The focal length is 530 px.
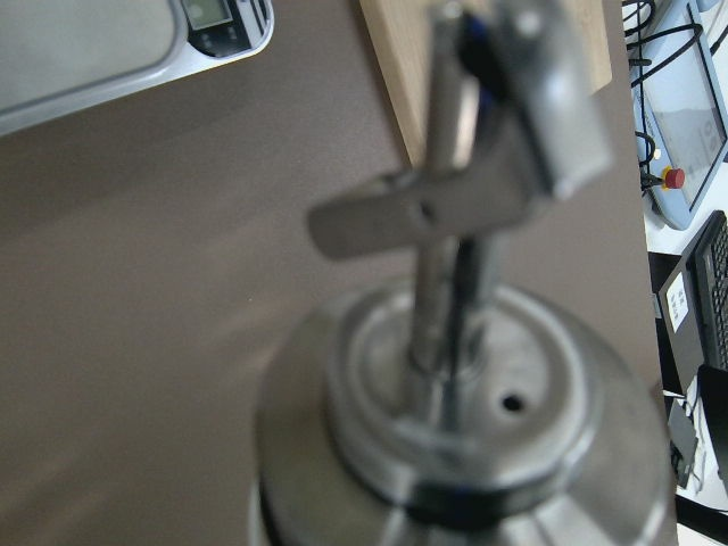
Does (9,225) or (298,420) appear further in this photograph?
(9,225)

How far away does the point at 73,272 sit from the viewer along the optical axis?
0.815ft

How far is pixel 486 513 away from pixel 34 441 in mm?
237

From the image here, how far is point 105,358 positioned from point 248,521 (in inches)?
5.57

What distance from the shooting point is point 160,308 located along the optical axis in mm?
276

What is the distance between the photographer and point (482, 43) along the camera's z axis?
0.077 meters

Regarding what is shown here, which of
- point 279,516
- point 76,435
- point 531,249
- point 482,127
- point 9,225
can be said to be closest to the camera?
point 482,127

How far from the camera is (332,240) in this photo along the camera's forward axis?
9.9 centimetres

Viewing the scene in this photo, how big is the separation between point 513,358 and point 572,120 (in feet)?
0.208

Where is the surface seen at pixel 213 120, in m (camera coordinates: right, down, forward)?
(-0.080, -0.080, 0.277)

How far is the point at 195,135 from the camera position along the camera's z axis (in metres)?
0.272

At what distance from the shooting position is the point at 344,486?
0.356 feet

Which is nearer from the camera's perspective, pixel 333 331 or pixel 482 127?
pixel 482 127

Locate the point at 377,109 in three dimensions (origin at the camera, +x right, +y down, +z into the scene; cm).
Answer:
(0.8, -10.4, 34.0)

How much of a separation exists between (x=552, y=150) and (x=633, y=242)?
1.859 ft

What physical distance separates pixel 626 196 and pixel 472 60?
539mm

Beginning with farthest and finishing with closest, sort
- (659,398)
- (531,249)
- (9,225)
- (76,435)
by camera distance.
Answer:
(659,398) > (531,249) > (76,435) > (9,225)

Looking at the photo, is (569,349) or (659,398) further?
(659,398)

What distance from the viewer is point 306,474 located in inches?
4.41

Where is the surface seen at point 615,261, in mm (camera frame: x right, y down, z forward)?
(266, -11, 559)

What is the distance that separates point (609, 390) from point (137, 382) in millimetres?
234

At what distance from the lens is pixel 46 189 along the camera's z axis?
0.775 ft

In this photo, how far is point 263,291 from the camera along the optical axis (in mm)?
311
